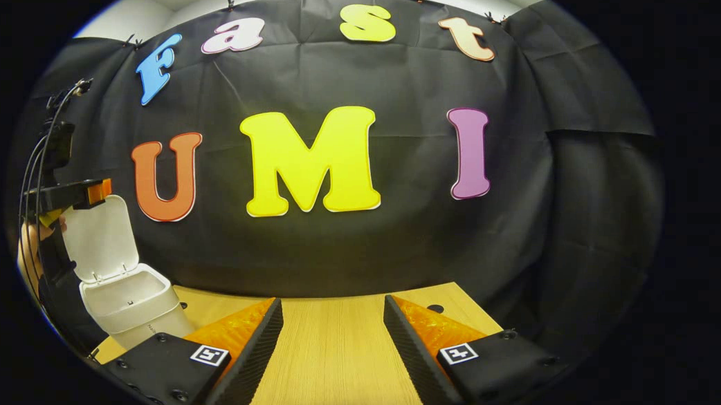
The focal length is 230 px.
If you measured straight from the black cloth wall near (374, 251) to pixel (332, 96) with a ruler, what would you get?
A. 282 mm B. 547 mm
-> B. 547 mm
Range to the black cloth wall near (374, 251)?
A. 1609 mm B. 1027 mm C. 656 mm
-> C. 656 mm
Camera distance of pixel (303, 153)?
A. 941 mm B. 572 mm
-> B. 572 mm
Could you estimate how far pixel (258, 189) is from the camera?
A. 561 mm B. 909 mm
-> A. 561 mm
What is the direct line distance between pixel (258, 189) and pixel (303, 153)?
A. 537 mm B. 302 mm C. 955 mm D. 170 mm
-> D. 170 mm
